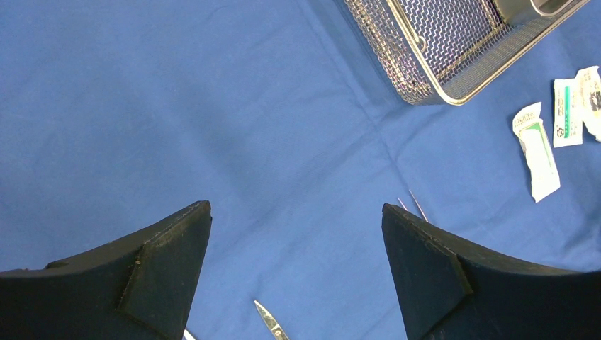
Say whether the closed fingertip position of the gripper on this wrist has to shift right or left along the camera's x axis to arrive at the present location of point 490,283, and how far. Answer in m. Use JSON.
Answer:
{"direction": "right", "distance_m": 0.044}

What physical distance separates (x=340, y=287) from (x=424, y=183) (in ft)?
0.514

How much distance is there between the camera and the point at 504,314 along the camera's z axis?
0.061 metres

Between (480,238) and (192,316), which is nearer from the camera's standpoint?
(192,316)

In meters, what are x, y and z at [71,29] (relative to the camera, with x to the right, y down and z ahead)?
(-0.192, -0.120, 0.254)

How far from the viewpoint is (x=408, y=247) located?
113 millimetres

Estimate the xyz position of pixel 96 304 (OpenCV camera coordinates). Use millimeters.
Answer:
(-45, 29, 67)

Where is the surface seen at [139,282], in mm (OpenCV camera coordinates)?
(-45, 31, 84)

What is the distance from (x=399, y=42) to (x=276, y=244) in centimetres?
23.0

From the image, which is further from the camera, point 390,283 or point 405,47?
point 390,283

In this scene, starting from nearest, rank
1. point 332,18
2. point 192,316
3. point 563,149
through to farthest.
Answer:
point 192,316 < point 332,18 < point 563,149

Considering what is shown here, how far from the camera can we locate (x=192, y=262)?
0.125m

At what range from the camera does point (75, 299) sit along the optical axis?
0.060 metres

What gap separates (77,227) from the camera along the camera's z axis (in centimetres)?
26.3

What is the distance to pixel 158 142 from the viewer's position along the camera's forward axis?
278 mm

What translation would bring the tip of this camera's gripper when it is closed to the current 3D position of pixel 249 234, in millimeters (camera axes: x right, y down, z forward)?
(-49, 44, 157)

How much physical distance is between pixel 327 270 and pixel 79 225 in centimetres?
24.0

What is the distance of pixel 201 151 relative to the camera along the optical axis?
289 millimetres

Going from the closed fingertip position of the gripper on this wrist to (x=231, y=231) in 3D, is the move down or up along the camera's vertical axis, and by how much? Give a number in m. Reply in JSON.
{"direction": "down", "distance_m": 0.041}

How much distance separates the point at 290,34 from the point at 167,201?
0.665ft

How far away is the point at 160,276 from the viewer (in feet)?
0.318

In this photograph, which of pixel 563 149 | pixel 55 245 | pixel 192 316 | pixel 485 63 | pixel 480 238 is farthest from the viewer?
pixel 563 149

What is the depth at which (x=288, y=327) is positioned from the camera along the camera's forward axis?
32.4 centimetres

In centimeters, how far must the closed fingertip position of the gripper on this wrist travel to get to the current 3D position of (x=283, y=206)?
16.7

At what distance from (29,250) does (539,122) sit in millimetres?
588

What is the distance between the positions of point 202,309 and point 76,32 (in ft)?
0.894
